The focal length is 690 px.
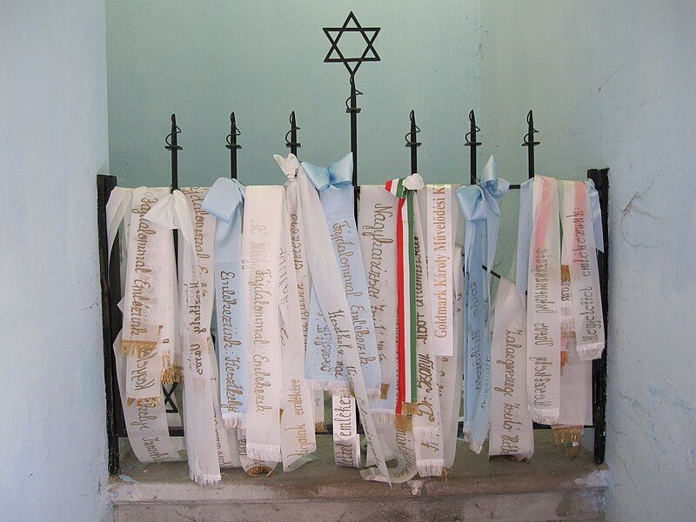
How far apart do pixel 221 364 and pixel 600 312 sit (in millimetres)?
1241

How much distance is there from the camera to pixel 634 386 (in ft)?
6.98

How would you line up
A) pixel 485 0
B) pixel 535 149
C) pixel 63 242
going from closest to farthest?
1. pixel 63 242
2. pixel 535 149
3. pixel 485 0

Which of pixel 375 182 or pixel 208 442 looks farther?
pixel 375 182

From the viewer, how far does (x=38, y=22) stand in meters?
1.87

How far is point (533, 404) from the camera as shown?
7.47 feet

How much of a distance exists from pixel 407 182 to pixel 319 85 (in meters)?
1.72

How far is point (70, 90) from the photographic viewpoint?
206 centimetres

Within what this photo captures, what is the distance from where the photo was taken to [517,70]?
3.24m

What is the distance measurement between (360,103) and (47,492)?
8.41 feet

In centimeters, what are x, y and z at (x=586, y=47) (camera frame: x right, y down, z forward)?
(83, -74, 240)

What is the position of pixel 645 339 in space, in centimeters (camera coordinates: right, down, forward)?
(88, 23, 205)

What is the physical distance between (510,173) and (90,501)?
7.72 feet

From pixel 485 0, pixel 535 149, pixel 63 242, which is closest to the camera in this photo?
pixel 63 242

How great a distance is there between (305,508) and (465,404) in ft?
2.10

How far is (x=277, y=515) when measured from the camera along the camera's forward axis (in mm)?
2332

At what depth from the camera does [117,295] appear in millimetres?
2326

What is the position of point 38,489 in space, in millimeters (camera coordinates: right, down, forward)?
(-813, 600, 1822)

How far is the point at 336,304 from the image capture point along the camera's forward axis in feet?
7.23

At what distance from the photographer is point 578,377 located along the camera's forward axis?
2322 millimetres

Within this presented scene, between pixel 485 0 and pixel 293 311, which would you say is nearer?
pixel 293 311

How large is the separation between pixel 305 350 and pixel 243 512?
60cm

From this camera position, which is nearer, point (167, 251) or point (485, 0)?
point (167, 251)
